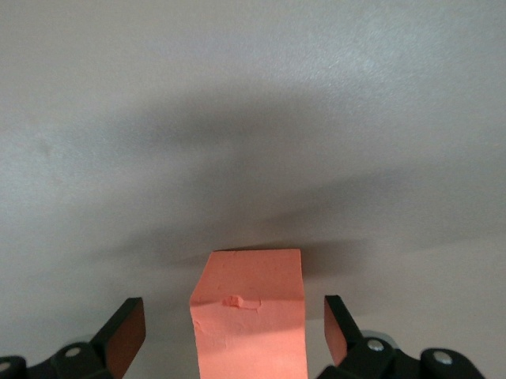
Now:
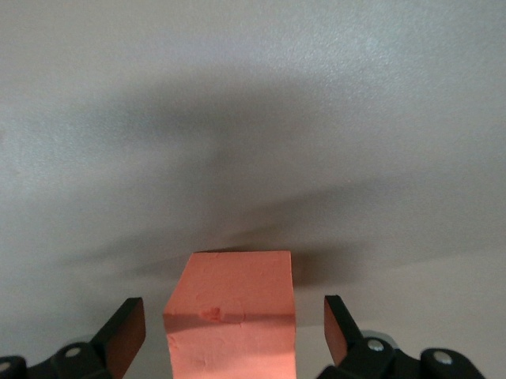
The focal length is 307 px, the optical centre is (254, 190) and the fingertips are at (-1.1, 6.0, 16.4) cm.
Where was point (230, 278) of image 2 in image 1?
[246, 272]
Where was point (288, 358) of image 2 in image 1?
[299, 340]
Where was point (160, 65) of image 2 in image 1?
[184, 86]
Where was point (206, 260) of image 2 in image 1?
[225, 257]
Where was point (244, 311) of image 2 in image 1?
[260, 299]
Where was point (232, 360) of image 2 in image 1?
[250, 343]
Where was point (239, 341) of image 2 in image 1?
[256, 325]
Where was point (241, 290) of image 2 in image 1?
[257, 281]
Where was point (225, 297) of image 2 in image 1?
[243, 288]
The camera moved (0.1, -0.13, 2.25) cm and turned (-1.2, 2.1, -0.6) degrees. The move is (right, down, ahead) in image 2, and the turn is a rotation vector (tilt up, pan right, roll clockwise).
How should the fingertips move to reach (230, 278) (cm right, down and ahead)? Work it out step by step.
Same point in image 1: (246, 272)
Lens distortion: small
Without the rotation = (246, 272) rotated by (1.2, -2.1, 0.6) degrees = (234, 265)
Parallax in y = 265 - 278 = -13 px
Pixels from centre = 265 - 190 = 75 px
Depth = (focal length * move down - pixels from centre * move ahead) / parallax = (307 * (-0.13) - 75 * 2.25) / (-13) = (-39.91 - 168.75) / (-13) = -208.66 / (-13) = 16.1 cm
Right of the camera = (x - centre x) * depth / focal length = (230 - 254) * 16.1 / 307 = -1.3 cm
Down from the camera = (y - centre y) * depth / focal length = (278 - 190) * 16.1 / 307 = 4.6 cm
From the fingertips = (right, down, depth) - fingertips = (-1.3, 4.6, 16.1) - (-1.1, 6.0, 16.4) = (-0.2, -1.4, -0.3) cm
Would the fingertips close on that exact spot? maybe
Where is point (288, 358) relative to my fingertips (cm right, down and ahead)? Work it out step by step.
Same point in image 1: (299, 340)
Lens distortion: small
Without the rotation = (299, 340) rotated by (1.2, -2.1, 0.6) degrees = (286, 332)
Parallax in y = 332 - 358 = -26 px
Pixels from centre = 332 - 190 = 142 px
Depth = (focal length * move down - pixels from centre * move ahead) / parallax = (307 * (-0.13) - 142 * 2.25) / (-26) = (-39.91 - 319.5) / (-26) = -359.41 / (-26) = 13.8 cm
Right of the camera = (x - centre x) * depth / focal length = (288 - 254) * 13.8 / 307 = 1.5 cm
Down from the camera = (y - centre y) * depth / focal length = (358 - 190) * 13.8 / 307 = 7.6 cm
From the fingertips = (right, down, depth) - fingertips = (1.5, 7.6, 13.8) - (-1.1, 6.0, 16.4) = (2.6, 1.6, -2.6) cm
Would the fingertips close on that exact spot? maybe
